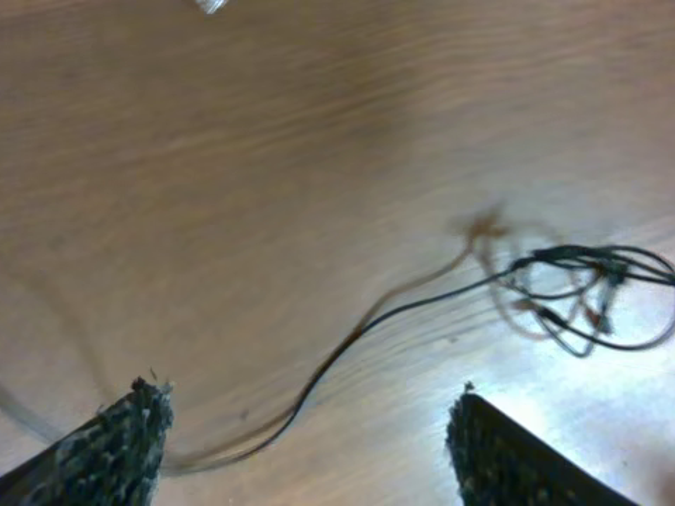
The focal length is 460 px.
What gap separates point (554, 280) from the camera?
357 millimetres

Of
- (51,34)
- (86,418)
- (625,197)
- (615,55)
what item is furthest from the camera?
(625,197)

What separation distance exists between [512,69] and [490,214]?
100 mm

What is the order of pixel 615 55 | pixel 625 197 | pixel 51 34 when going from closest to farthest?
pixel 51 34 → pixel 615 55 → pixel 625 197

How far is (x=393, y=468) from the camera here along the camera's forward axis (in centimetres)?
33.9

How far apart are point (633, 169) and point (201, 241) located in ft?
1.082

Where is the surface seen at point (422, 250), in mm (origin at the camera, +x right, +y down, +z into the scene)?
(58, -1, 317)

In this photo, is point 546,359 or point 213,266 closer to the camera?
point 213,266

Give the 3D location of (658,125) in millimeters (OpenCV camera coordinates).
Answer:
(250, -99, 363)

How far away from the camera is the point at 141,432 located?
0.270 ft

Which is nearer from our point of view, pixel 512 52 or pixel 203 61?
pixel 203 61

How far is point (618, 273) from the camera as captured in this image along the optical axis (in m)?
0.376

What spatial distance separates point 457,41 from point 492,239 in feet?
0.448

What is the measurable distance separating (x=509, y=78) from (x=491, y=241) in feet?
0.370

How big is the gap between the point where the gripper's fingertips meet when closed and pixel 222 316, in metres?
0.198

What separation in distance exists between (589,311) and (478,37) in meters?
0.229

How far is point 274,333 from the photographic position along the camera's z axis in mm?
293

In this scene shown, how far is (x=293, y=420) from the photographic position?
0.308m

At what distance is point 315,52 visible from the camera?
27.3cm

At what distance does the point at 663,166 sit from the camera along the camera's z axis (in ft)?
1.219

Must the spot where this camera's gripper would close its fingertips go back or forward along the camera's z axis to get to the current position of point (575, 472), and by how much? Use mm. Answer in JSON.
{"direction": "back", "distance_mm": 29}

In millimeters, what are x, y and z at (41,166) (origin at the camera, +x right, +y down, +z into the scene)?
(-159, -47, 237)

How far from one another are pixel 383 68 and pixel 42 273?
0.770ft

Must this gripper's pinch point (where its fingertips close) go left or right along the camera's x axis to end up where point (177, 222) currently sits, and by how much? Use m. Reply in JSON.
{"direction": "left", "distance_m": 0.089}

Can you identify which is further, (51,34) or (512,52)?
(512,52)

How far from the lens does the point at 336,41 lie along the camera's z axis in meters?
0.276

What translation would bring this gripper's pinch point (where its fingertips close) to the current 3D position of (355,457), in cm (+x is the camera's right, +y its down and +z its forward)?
(1.8, 11.3, 23.2)
